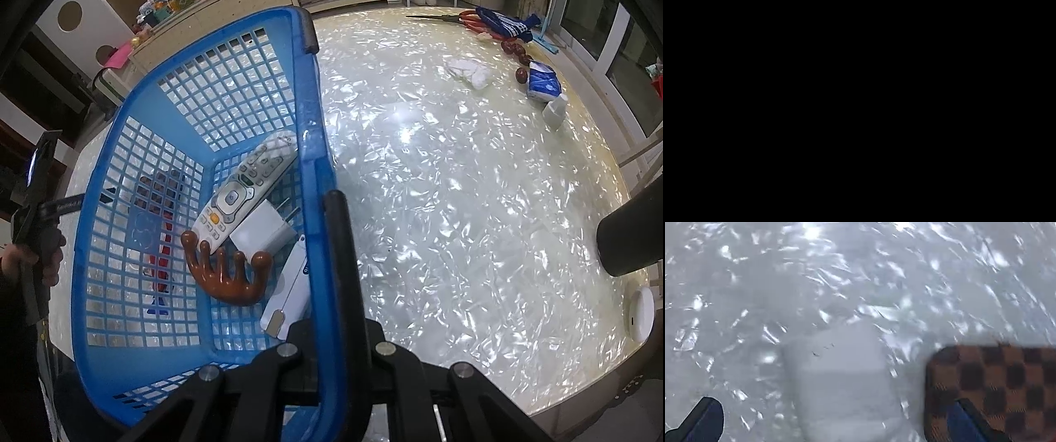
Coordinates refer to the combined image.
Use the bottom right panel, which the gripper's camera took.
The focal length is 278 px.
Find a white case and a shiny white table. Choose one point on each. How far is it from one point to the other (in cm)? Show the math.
White case: pixel (841, 395), depth: about 13.4 cm
Shiny white table: pixel (737, 257), depth: about 18.7 cm
Gap in the image plane: about 11.1 cm
Depth gap = 18.7 - 13.4 = 5.3 cm
Total distance = sqrt(gap in the image plane^2 + depth gap^2) = sqrt(11.1^2 + 5.3^2) = 12.3 cm
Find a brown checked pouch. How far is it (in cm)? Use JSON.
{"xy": [1004, 383], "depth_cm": 14.1}
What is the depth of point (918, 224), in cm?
19.4
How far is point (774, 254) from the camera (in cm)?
18.7
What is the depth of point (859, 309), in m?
0.17
